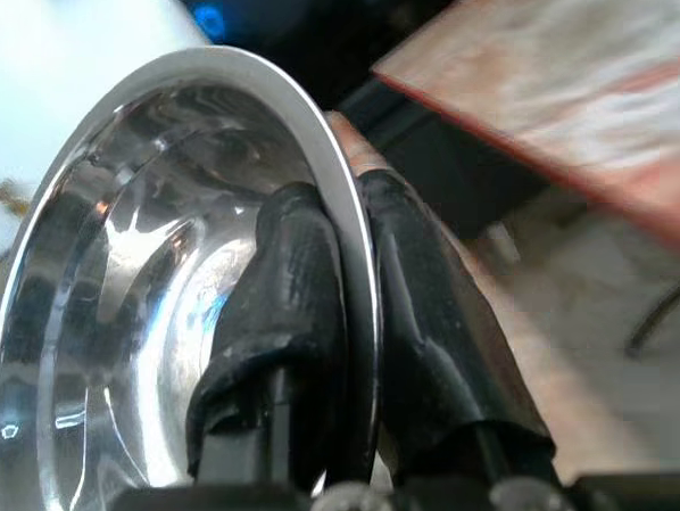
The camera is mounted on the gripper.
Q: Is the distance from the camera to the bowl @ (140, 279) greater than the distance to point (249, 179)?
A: Yep.
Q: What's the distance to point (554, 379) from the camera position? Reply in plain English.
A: Around 7.5in.
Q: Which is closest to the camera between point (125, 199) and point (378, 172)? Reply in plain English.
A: Pretty sure it's point (378, 172).
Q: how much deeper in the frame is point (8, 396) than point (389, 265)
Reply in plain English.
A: Point (8, 396) is 3.3in farther back.
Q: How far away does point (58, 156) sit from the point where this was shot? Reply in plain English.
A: Its depth is about 5.6in.
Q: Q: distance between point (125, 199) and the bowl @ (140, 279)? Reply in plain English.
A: I get 1.1in.
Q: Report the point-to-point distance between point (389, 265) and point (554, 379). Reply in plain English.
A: I get 6.2in.
